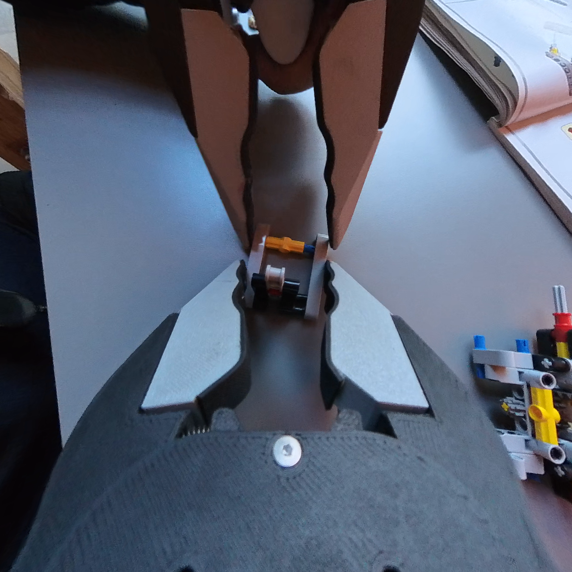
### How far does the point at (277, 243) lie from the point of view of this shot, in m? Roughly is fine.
0.15 metres

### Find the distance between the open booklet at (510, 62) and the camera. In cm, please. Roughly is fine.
16 centimetres

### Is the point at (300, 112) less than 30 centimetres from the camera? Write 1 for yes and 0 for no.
1

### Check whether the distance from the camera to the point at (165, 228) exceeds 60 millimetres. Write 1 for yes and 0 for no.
1

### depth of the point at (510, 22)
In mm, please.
184 millimetres

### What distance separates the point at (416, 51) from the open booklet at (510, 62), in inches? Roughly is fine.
3 inches

